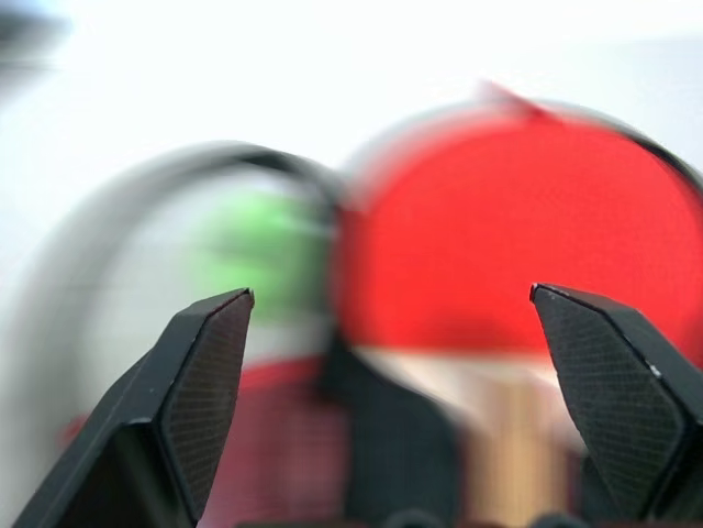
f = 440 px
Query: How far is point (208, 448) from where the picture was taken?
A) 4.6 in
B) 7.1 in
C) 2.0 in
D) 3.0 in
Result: D
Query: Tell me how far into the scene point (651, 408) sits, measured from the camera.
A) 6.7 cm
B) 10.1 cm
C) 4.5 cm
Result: A
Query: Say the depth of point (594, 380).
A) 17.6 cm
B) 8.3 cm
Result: B
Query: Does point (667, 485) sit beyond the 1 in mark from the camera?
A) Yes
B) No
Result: A
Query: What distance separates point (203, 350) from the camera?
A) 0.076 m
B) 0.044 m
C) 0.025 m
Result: A
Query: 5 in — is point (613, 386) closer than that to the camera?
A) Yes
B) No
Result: A
